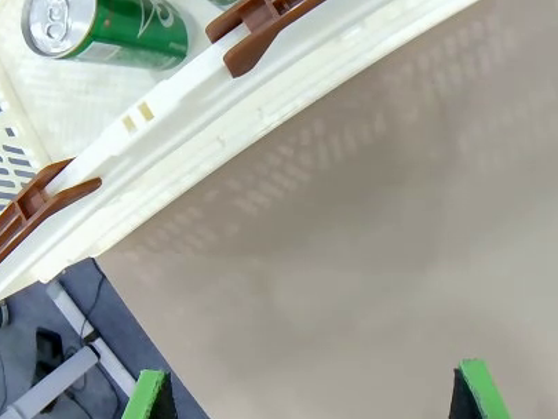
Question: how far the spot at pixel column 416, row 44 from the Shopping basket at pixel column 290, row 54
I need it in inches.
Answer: Roughly 7.1 in

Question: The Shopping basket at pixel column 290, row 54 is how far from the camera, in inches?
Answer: Roughly 6.7 in

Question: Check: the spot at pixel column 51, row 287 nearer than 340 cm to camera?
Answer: Yes

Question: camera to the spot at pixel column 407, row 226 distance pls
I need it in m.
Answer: Roughly 0.340 m

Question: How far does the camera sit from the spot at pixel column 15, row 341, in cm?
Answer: Roughly 157.9 cm

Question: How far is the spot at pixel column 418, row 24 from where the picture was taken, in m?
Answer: Roughly 0.294 m

